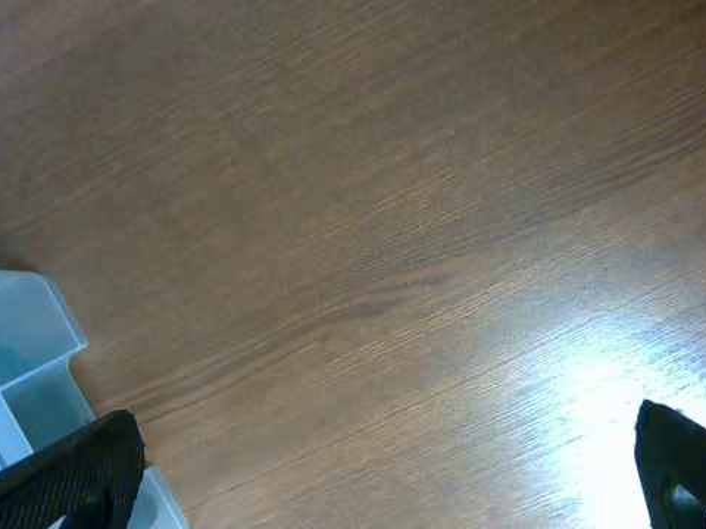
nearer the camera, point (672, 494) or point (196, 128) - Point (672, 494).
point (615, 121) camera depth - 33.8 centimetres.
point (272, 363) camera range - 35.6 centimetres.
